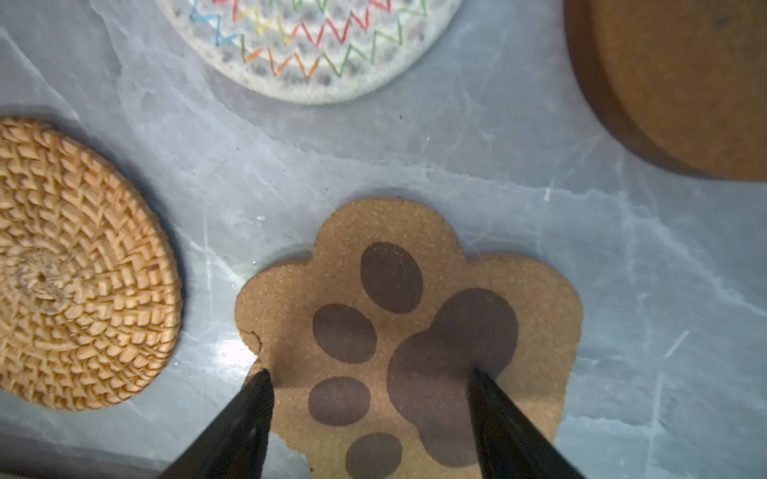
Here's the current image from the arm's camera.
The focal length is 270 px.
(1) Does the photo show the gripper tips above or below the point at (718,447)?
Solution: In the photo, the gripper tips are above the point at (718,447).
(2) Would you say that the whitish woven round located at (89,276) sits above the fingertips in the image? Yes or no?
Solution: Yes.
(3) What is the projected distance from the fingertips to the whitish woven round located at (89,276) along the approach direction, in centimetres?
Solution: I'd say 2.1 centimetres.
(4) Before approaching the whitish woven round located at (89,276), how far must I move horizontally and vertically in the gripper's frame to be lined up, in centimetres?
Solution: Shift 10.4 centimetres to the left and 2.9 centimetres up.
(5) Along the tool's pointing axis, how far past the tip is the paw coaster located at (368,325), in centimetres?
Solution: Looks like 0.9 centimetres.
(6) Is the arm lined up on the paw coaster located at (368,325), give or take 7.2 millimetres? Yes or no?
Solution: No.
